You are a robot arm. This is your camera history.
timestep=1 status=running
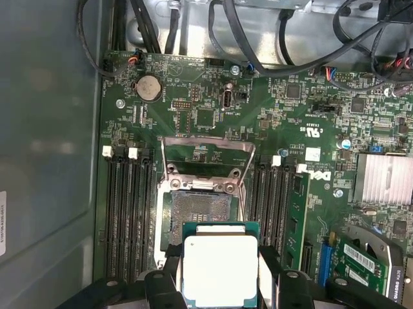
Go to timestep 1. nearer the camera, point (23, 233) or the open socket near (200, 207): point (23, 233)
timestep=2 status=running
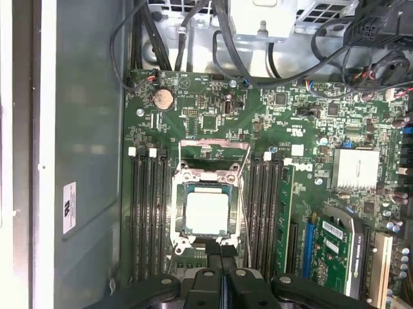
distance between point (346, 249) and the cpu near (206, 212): 13 cm
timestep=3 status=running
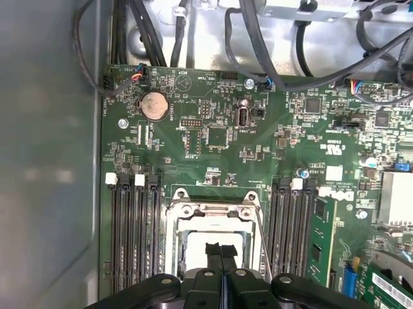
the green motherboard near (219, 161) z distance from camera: 20 cm
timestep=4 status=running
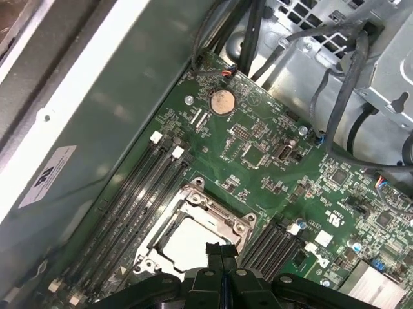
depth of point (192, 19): 15 cm
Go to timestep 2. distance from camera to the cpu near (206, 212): 27 cm
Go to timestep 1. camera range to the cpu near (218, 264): 14 cm
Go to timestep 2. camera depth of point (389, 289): 29 cm
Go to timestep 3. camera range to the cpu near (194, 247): 20 cm
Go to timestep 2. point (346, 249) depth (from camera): 21 cm
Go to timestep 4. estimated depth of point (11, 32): 22 cm
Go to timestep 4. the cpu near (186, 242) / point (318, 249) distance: 12 cm
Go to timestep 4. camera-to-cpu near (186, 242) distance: 22 cm
